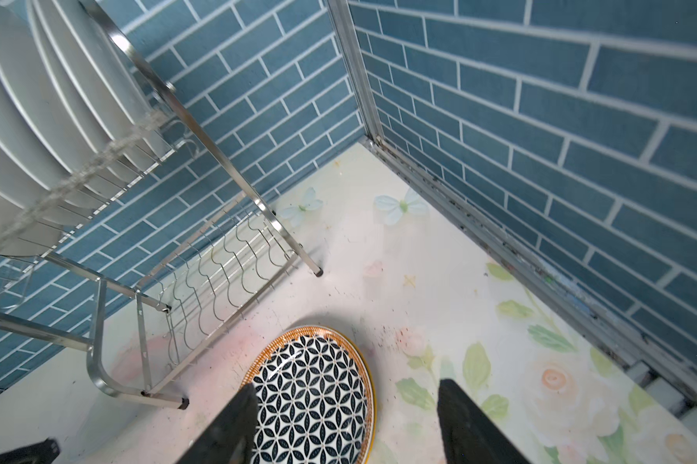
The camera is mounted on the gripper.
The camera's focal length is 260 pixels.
The black-and-white geometric plate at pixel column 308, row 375 lies ahead of the gripper tips, along the gripper axis, by 20 centimetres.
The side-to-side move that centers the gripper on the black-and-white geometric plate is 5 centimetres left.
